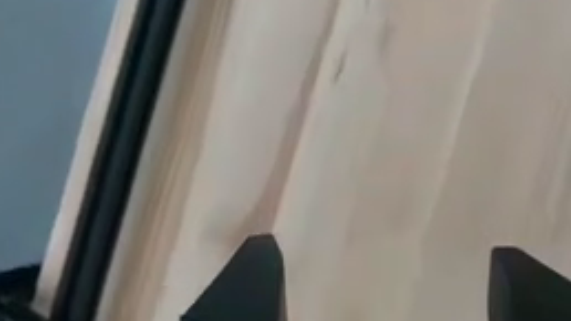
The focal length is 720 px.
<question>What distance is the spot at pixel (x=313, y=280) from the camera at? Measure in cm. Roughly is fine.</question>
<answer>Somewhere near 42 cm.</answer>
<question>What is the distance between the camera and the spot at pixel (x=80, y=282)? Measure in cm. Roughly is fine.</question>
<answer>Estimated at 46 cm.</answer>
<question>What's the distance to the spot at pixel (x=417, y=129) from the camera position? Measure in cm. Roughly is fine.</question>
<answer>I'd say 40 cm.</answer>
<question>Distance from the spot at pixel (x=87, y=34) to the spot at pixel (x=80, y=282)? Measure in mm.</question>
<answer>I'd say 1132 mm.</answer>
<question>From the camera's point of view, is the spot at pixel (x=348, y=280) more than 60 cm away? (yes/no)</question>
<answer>No.</answer>
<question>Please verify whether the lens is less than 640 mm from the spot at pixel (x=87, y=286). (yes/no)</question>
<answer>Yes.</answer>
